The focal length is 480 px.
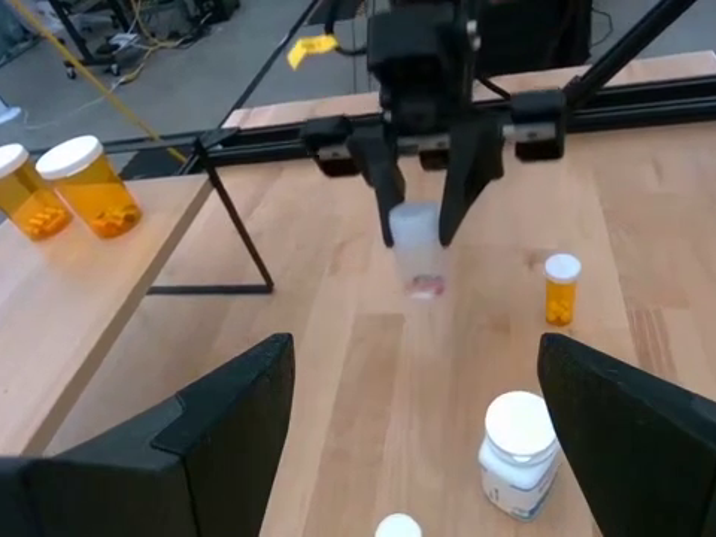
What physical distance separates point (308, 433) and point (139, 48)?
4419 mm

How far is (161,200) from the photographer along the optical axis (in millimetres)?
399

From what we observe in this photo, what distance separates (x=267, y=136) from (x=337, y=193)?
194mm

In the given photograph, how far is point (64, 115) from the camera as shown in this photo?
3.48m

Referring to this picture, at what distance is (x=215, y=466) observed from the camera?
0.221 feet

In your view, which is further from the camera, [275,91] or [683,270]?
[275,91]

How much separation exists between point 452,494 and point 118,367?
34.6 centimetres

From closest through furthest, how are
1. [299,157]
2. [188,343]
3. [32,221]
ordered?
1. [32,221]
2. [188,343]
3. [299,157]

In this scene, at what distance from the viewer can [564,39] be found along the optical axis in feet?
5.41

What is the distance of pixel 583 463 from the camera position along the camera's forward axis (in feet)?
0.28

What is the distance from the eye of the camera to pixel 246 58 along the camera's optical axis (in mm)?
3477

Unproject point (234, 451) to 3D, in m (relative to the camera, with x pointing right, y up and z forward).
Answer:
(-0.019, -0.028, 0.073)

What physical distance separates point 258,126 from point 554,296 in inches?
21.27

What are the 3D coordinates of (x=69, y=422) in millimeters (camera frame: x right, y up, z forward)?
(-265, -142, 446)

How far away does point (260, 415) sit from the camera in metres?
0.08

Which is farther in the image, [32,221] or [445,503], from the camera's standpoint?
[32,221]

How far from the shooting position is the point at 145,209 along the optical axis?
39.5 centimetres
